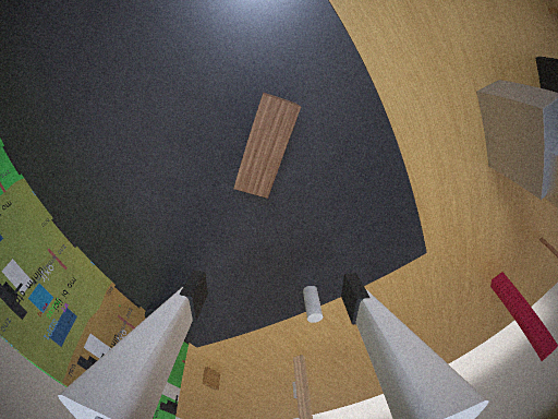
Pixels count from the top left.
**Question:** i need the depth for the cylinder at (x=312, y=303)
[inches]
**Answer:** 17.4 in.

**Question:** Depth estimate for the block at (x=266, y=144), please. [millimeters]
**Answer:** Estimated at 289 mm.

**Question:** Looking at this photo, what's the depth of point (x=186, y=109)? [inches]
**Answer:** Looks like 12.1 in.

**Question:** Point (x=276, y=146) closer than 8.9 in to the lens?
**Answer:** no

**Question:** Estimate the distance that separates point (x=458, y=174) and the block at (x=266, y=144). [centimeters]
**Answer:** The distance is about 146.3 cm.

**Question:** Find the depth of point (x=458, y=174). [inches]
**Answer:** The camera is 48.7 in from point (x=458, y=174).

